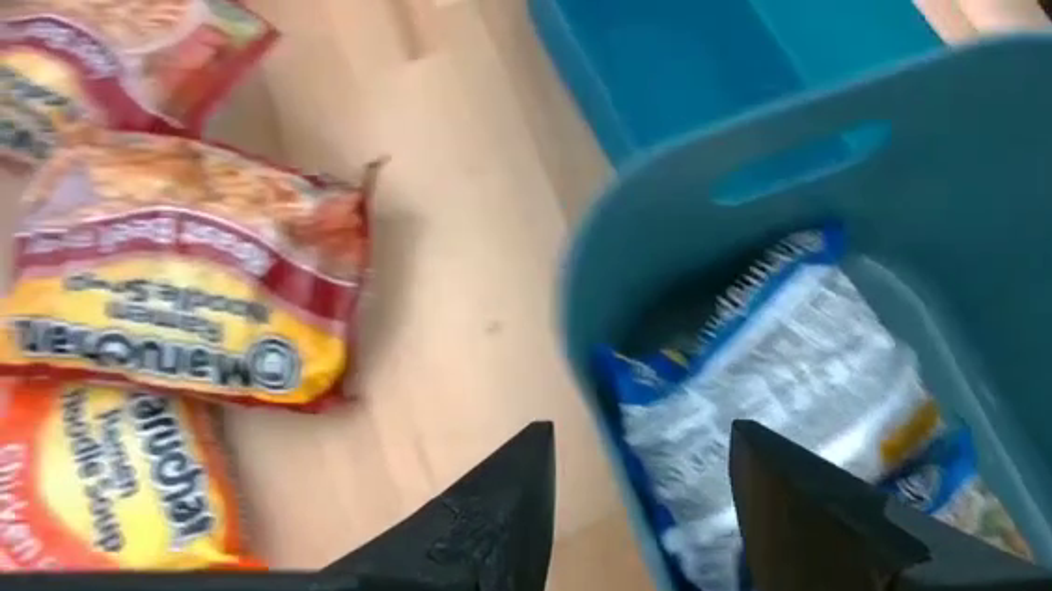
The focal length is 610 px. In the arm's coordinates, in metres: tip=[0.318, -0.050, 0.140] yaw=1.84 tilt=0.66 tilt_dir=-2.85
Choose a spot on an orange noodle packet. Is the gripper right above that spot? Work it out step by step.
Orange noodle packet: at (118, 64)
Spot straight below the gripper: (632, 477)
Error right in the image ≈ -0.201 m
Error up in the image ≈ 0.158 m
Image right, in the arm's axes = (cos(yaw), sin(yaw)) = (cos(1.84), sin(1.84)) = (-0.266, 0.964)
Image up, in the arm's axes = (-sin(yaw), cos(yaw)) = (-0.964, -0.266)
Move = error right × image right + error up × image up = -0.201 × (-0.266, 0.964) + 0.158 × (-0.964, -0.266) = (-0.099, -0.236) m
Target = tip + move = (0.318, -0.050) + (-0.099, -0.236) = (0.219, -0.286) m
Length of the move = √((-0.099)² + (-0.236)²) = 0.256 m
Lined up (within 0.02 m)? 0.256 ≥ 0.02, so no
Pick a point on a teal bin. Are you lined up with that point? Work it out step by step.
Teal bin: at (1010, 202)
Spot straight below the gripper: (632, 477)
Error right in the image ≈ 0.135 m
Error up in the image ≈ 0.094 m
Image right, in the arm's axes = (cos(yaw), sin(yaw)) = (cos(1.84), sin(1.84)) = (-0.266, 0.964)
Image up, in the arm's axes = (-sin(yaw), cos(yaw)) = (-0.964, -0.266)
Move = error right × image right + error up × image up = 0.135 × (-0.266, 0.964) + 0.094 × (-0.964, -0.266) = (-0.127, 0.105) m
Target = tip + move = (0.318, -0.050) + (-0.127, 0.105) = (0.191, 0.055) m
Length of the move = √((-0.127)² + 0.105²) = 0.165 m
Lined up (within 0.02 m)? 0.165 ≥ 0.02, so no
